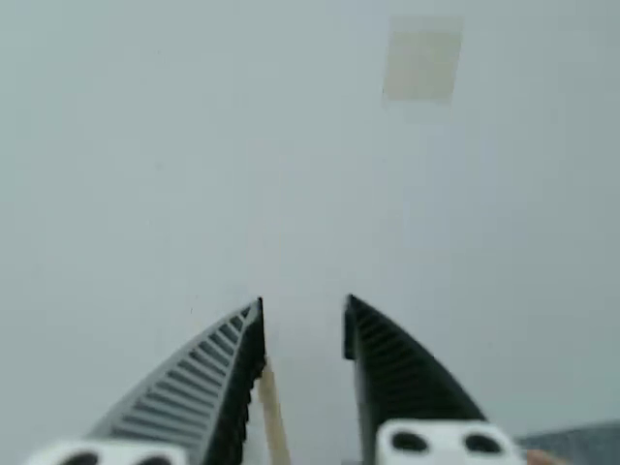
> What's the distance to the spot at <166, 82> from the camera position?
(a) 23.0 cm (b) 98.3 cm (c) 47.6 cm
(a)
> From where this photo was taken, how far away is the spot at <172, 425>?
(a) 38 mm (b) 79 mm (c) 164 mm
(b)
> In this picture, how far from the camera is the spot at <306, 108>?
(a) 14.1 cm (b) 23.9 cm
(b)
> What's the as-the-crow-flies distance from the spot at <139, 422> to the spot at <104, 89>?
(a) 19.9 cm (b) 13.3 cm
(a)
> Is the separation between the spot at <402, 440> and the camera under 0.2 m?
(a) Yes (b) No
(a)
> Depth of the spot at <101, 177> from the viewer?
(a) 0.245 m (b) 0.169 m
(a)
